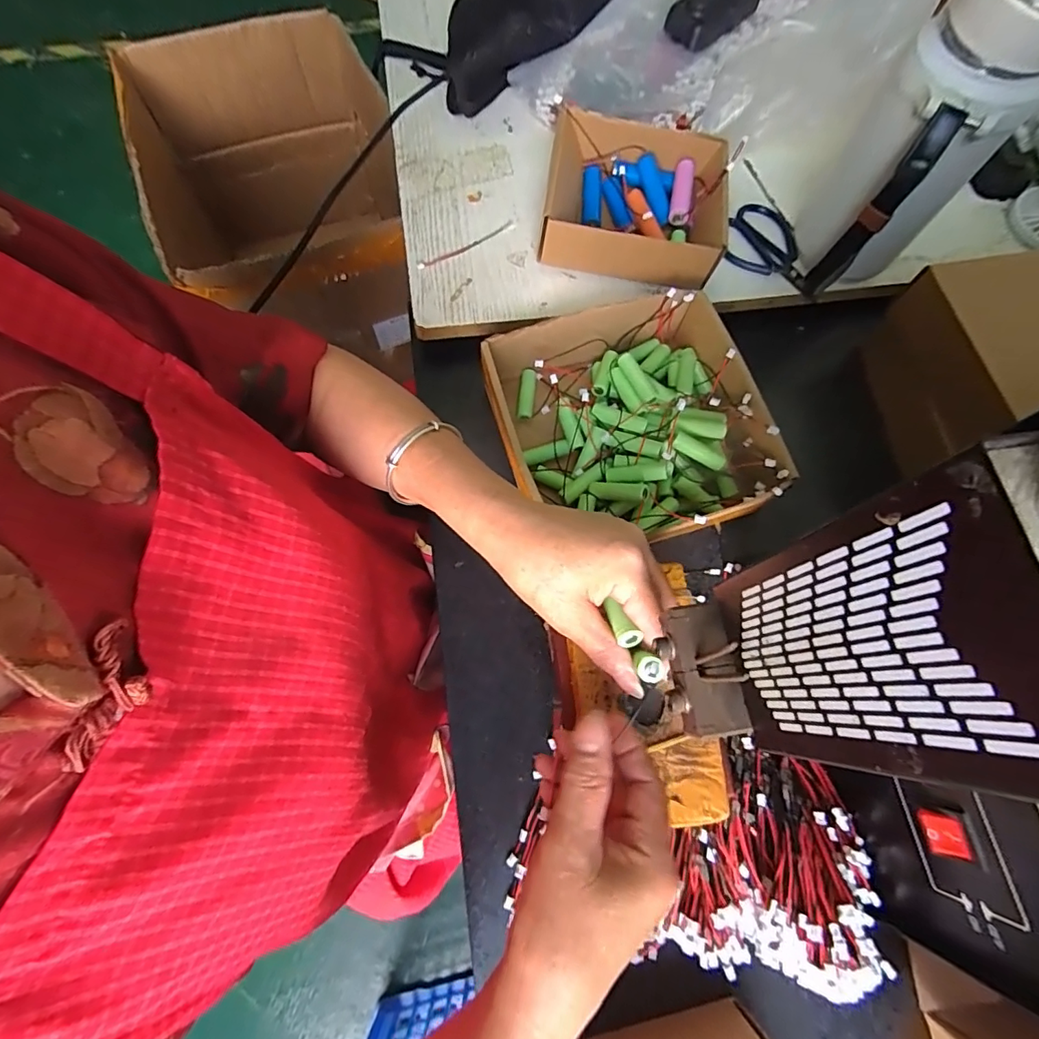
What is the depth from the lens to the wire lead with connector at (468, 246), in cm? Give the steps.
Edges: (419, 269), (515, 223)
Actual span across the view: about 10.3 cm
Span in the image = sqrt((515 - 419)^2 + (269 - 223)^2) = 106 px
Focal length: about 510 px
Distance = focal length * actual span / span in the image = 510 * 10.3 / 106 = 49.6 cm
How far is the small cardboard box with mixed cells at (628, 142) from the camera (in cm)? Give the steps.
Edges: (546, 185), (727, 218)
Actual span across the view: about 17.3 cm
Span in the image = sqrt((727 - 546)^2 + (218 - 185)^2) = 184 px
Distance = focal length * actual span / span in the image = 510 * 17.3 / 184 = 48.0 cm
